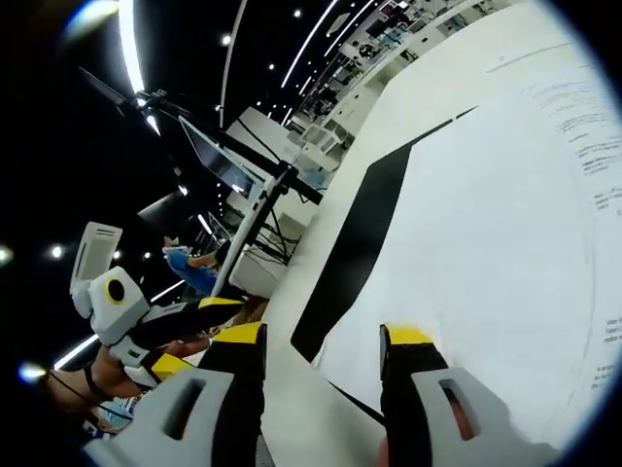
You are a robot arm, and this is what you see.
- does point column 265, row 283 exceed 80 centimetres in distance from the camera
Yes or no?
- yes
- Of the two, point column 472, row 189 and point column 295, row 351, which one is farther back?
- Point column 295, row 351 lies farther out.
- Assess if point column 359, row 252 is at a larger distance from the camera than point column 362, row 304. Yes or no?
- yes
- Depth reading at point column 276, row 388, in cm? Roughly is fine.
- 21 centimetres or so.
- For this image, determine the depth of point column 376, row 157. Use cm. Roughly is fine.
- Roughly 35 centimetres from the viewpoint.
